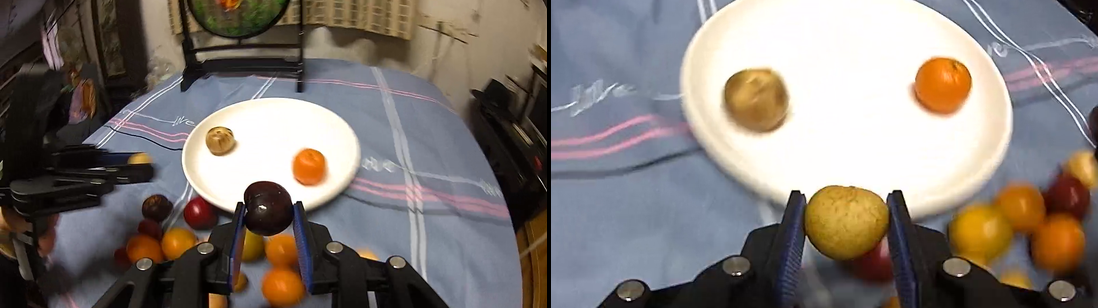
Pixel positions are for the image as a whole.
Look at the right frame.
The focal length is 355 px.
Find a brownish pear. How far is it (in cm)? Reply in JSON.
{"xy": [756, 100], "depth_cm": 22.2}
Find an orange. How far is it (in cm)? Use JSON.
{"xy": [943, 85], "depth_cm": 25.9}
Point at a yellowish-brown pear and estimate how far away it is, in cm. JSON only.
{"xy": [846, 221], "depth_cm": 10.7}
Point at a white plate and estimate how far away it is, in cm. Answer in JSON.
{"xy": [845, 32], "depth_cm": 33.5}
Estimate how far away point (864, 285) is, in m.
0.185
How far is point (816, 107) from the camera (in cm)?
26.7
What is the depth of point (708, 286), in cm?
7.0
